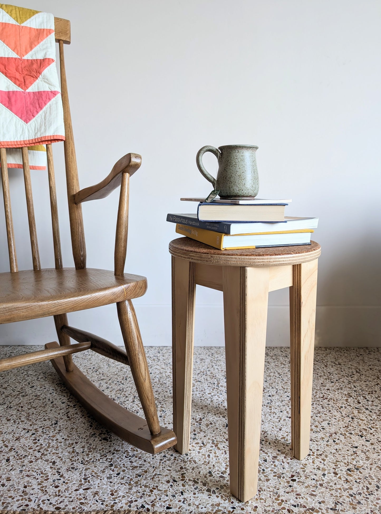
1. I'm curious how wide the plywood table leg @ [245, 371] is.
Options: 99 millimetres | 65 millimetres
65 millimetres
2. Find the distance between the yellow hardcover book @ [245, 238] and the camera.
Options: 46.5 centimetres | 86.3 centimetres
86.3 centimetres
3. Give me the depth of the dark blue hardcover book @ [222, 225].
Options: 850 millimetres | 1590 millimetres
850 millimetres
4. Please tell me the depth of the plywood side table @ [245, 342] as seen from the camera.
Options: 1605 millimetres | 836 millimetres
836 millimetres
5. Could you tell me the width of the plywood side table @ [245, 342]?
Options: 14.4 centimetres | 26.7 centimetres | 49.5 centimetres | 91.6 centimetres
26.7 centimetres
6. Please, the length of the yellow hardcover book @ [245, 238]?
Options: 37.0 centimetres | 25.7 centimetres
25.7 centimetres
